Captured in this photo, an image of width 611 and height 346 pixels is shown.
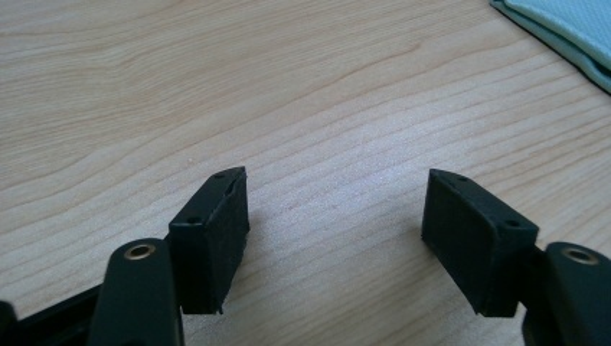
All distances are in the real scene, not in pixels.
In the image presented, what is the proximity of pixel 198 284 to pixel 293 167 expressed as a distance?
61 mm

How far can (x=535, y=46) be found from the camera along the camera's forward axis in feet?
0.510

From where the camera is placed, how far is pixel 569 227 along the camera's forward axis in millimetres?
108

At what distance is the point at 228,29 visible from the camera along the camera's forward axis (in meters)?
0.162

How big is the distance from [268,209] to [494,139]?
0.095m

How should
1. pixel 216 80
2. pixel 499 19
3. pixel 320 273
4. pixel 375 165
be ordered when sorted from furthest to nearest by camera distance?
pixel 499 19
pixel 216 80
pixel 375 165
pixel 320 273

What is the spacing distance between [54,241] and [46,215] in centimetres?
1.1

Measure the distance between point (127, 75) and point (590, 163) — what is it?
0.654ft

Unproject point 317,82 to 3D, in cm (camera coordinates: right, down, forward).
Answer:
(0.5, -4.1, 14.2)

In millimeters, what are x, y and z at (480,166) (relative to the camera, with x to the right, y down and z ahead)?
(67, -3, 120)

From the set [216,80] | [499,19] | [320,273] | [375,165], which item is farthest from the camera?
[499,19]

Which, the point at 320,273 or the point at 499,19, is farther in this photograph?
the point at 499,19

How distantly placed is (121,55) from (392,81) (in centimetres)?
13.1

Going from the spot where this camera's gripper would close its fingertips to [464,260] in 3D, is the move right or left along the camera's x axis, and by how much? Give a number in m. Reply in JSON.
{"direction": "right", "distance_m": 0.028}

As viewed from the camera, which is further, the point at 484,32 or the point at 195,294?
the point at 484,32

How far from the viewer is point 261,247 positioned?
10.4cm

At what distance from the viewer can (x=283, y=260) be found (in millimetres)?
102

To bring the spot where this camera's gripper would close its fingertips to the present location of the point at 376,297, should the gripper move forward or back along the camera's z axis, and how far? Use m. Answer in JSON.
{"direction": "back", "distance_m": 0.017}

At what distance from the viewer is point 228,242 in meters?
0.077

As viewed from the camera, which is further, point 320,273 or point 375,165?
point 375,165

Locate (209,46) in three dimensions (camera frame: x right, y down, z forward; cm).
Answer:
(-4.8, -6.3, 15.5)

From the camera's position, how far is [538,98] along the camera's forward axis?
0.452 feet

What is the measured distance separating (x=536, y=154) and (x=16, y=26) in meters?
0.255

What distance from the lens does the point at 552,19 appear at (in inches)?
6.01

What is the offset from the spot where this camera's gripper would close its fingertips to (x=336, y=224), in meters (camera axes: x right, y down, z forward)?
(0.001, 0.010, -0.005)

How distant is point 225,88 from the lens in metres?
0.141

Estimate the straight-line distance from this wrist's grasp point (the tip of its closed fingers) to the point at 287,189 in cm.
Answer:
1.6
